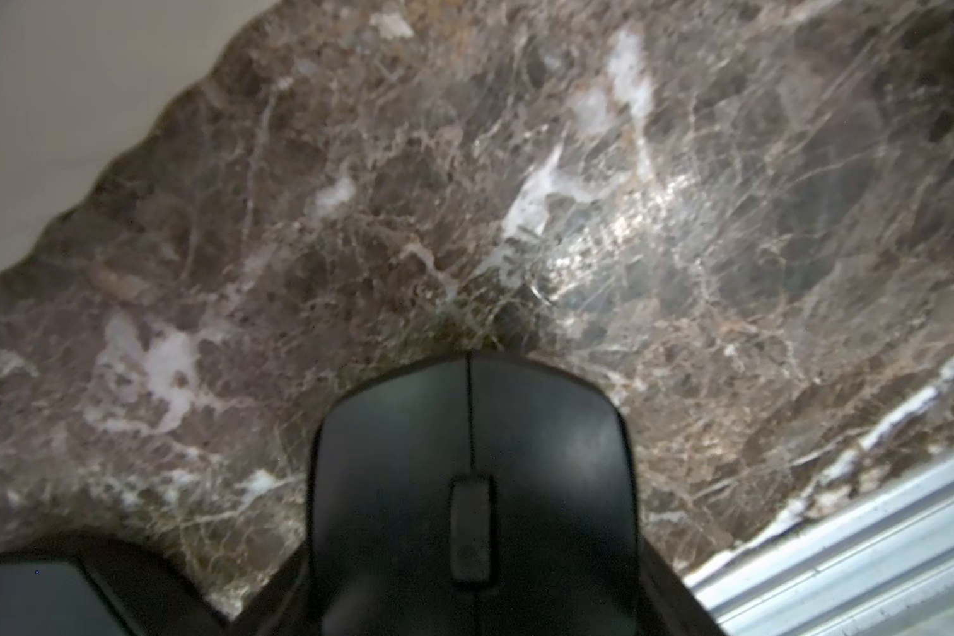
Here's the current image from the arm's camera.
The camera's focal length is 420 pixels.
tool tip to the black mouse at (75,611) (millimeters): 94
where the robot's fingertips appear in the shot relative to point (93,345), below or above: below
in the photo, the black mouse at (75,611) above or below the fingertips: below
